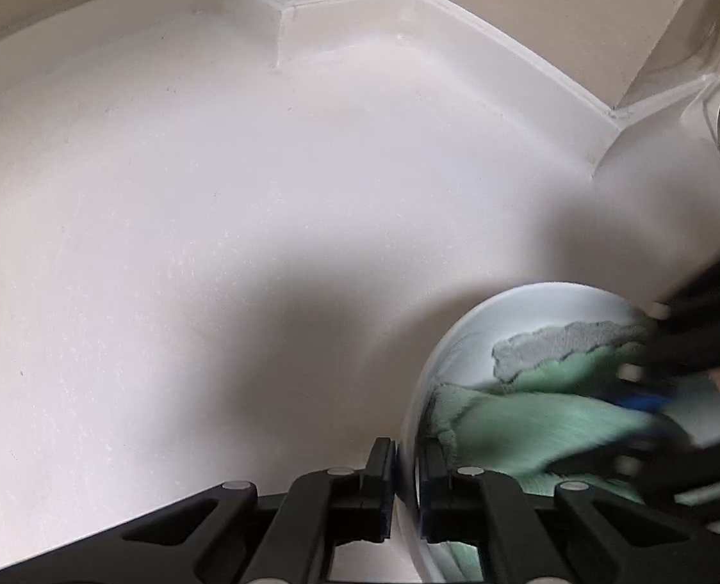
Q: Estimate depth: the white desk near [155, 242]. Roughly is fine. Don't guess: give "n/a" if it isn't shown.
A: approx. 26 centimeters
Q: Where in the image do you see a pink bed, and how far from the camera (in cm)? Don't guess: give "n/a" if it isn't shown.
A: n/a
